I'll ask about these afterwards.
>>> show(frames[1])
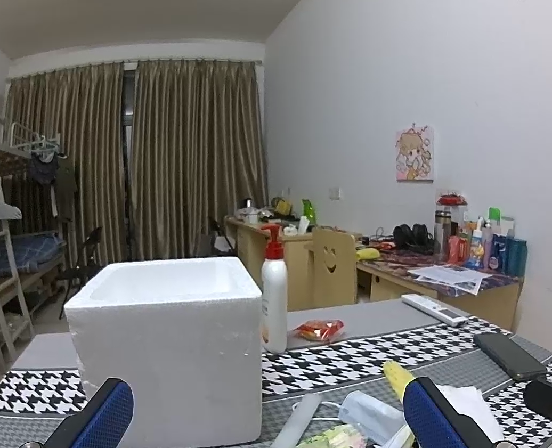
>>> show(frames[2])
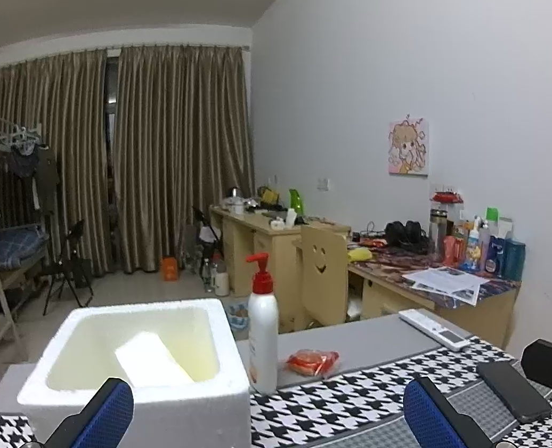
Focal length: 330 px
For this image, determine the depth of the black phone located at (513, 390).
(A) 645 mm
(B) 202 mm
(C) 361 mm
C
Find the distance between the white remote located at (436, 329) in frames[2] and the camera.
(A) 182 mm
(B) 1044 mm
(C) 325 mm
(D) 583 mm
D
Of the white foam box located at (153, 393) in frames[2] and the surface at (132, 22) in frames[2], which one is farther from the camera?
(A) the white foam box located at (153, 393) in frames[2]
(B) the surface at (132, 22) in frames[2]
B
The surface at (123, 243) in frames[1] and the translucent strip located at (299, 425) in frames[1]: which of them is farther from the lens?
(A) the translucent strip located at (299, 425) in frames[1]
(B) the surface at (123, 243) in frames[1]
B
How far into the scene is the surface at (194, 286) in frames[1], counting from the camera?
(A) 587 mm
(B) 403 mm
B
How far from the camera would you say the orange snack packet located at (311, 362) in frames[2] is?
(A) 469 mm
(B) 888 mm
A
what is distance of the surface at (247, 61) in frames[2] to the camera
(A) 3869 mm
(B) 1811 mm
A
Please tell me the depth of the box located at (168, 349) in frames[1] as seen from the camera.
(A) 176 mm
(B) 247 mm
B
